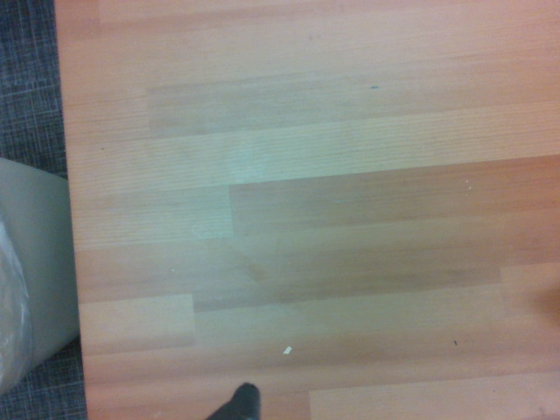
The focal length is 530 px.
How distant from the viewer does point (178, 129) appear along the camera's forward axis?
0.444m

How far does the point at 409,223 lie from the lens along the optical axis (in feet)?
1.435

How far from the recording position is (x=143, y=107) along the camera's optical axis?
44.5cm

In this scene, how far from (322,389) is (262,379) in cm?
5.0

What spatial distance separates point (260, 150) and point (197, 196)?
6.5 centimetres

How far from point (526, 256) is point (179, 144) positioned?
0.297 metres

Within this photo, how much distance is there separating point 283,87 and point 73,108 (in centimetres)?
17.5

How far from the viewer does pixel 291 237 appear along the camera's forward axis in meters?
0.439

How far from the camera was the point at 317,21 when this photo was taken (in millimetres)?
447

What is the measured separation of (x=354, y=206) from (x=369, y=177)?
0.028m

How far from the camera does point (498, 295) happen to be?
43.1cm

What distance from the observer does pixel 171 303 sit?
1.436 ft

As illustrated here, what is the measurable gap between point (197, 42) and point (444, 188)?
0.784 feet

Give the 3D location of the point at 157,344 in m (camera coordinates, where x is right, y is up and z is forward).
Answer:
(-0.101, -0.114, 0.436)

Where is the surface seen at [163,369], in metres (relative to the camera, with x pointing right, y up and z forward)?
(-0.096, -0.135, 0.435)

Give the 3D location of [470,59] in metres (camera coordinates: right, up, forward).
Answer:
(0.156, 0.120, 0.443)

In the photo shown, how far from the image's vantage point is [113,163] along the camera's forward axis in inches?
17.46

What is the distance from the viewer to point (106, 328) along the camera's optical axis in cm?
43.8
